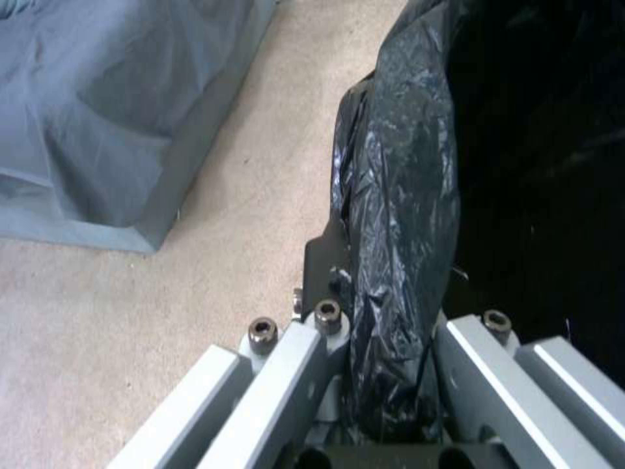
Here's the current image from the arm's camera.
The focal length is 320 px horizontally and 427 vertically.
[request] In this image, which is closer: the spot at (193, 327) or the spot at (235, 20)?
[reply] spot at (193, 327)
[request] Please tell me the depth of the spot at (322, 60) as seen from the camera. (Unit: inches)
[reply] 31.9
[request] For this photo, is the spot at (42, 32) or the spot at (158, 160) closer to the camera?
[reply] spot at (158, 160)
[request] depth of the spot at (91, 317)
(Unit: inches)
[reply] 25.7
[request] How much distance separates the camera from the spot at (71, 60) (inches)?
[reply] 19.5
